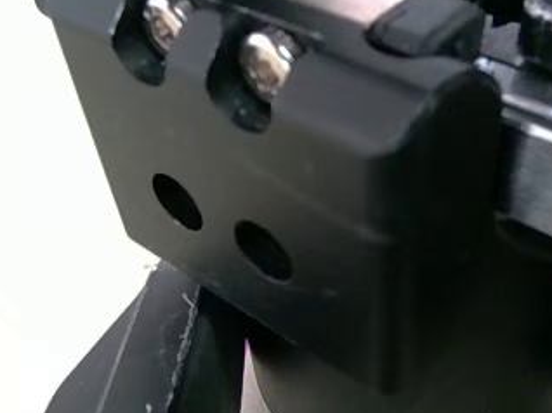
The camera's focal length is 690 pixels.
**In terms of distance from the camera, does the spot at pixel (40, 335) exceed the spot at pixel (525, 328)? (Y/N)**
Y

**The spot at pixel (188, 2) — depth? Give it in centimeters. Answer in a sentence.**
In camera coordinates, the spot at pixel (188, 2) has a depth of 5.3 centimeters.

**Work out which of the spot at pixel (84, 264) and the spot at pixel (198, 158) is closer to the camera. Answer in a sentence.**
Comparing the spot at pixel (84, 264) and the spot at pixel (198, 158), the smaller distance from the camera belongs to the spot at pixel (198, 158).

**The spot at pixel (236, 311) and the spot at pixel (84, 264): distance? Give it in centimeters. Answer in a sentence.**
The 3D distance between the spot at pixel (236, 311) and the spot at pixel (84, 264) comes to 5.1 centimeters.

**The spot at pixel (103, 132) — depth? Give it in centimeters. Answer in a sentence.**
In this image, the depth of the spot at pixel (103, 132) is roughly 6.2 centimeters.

